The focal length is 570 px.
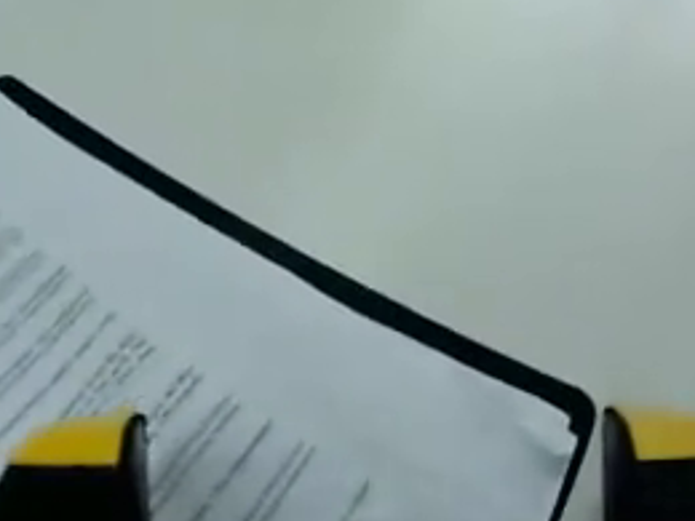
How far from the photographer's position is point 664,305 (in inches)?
8.00

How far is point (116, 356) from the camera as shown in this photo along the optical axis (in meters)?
0.164

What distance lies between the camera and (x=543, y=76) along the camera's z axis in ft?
0.977

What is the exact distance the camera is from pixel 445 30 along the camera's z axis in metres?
0.319

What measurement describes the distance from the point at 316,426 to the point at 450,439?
0.038 m

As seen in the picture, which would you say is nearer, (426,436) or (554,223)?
(426,436)

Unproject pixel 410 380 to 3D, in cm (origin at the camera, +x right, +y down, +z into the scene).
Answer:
(1.8, 3.7, 16.7)

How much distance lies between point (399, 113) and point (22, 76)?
8.13 inches

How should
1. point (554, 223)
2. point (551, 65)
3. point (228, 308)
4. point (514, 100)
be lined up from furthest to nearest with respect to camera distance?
1. point (551, 65)
2. point (514, 100)
3. point (554, 223)
4. point (228, 308)

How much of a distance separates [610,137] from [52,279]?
266 millimetres

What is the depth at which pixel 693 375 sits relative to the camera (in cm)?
18.4

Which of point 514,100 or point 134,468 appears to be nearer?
point 134,468

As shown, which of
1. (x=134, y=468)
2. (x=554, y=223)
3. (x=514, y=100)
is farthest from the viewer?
(x=514, y=100)

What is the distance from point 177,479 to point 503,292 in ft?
0.426

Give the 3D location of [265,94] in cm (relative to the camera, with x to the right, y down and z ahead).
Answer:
(-4.0, -8.0, 26.4)

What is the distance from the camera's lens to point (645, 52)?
33.3 centimetres

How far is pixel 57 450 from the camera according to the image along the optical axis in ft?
0.291

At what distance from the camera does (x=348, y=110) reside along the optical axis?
0.261m

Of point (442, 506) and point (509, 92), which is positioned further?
point (509, 92)

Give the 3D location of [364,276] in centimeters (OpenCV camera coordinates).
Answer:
(0.6, 0.6, 20.3)

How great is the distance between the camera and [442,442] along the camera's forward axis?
0.154 metres

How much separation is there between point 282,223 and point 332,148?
4.9cm

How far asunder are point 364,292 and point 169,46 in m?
0.187
